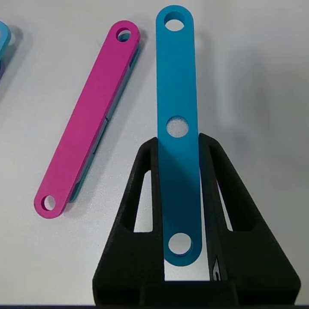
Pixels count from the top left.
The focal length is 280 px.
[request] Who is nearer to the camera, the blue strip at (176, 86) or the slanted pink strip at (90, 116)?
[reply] It's the blue strip.
